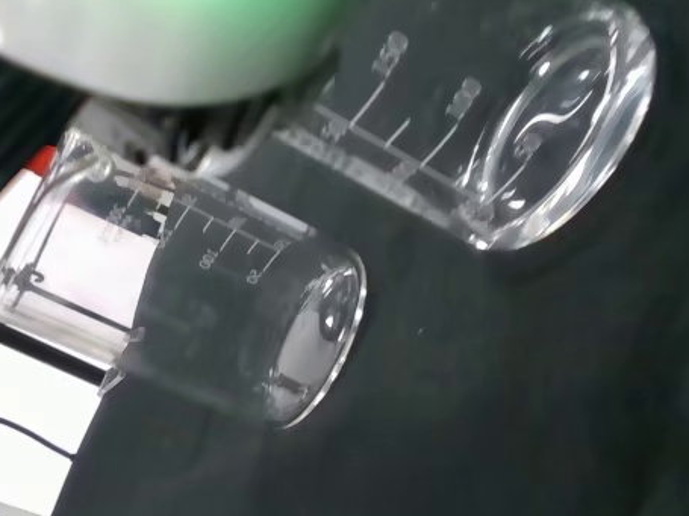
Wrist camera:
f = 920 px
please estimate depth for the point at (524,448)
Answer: 0.174 metres
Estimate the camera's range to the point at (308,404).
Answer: 0.273 metres
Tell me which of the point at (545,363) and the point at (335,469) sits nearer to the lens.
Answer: the point at (545,363)
